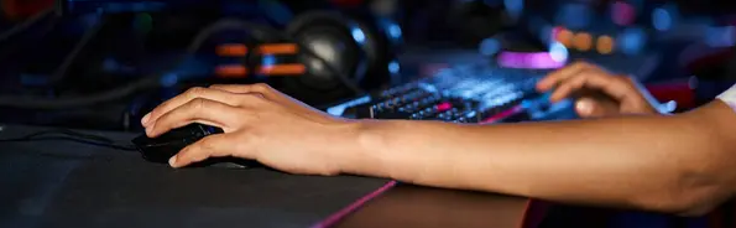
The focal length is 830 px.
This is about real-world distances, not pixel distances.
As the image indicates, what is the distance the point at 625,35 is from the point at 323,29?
0.86m

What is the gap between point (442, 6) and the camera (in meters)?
1.88

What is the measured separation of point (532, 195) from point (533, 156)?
26 millimetres

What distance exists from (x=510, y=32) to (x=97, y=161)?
1.12 metres

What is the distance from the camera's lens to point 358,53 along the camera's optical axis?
3.73 feet

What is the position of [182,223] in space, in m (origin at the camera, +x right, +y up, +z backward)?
(-0.10, -0.06, -0.47)

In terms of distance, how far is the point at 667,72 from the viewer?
1650 millimetres

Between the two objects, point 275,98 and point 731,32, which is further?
point 731,32

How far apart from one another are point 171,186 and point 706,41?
1597 millimetres

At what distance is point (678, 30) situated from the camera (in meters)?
2.00

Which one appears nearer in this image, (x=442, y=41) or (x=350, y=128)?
(x=350, y=128)

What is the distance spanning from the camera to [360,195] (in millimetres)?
533

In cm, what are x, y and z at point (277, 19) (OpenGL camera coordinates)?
(-17, 18, -161)

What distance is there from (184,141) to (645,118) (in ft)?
1.12

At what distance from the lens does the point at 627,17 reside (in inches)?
85.2

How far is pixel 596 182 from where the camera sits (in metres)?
0.56

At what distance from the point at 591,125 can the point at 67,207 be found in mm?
355

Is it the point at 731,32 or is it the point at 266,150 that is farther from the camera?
the point at 731,32

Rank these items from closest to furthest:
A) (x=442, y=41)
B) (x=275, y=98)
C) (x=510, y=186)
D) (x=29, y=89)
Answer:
(x=510, y=186) < (x=275, y=98) < (x=29, y=89) < (x=442, y=41)

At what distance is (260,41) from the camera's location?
1.16 metres

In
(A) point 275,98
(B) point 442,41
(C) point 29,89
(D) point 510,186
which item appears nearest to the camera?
(D) point 510,186

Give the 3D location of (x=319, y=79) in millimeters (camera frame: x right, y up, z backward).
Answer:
(-63, 44, -1074)

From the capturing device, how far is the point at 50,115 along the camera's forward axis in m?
0.93
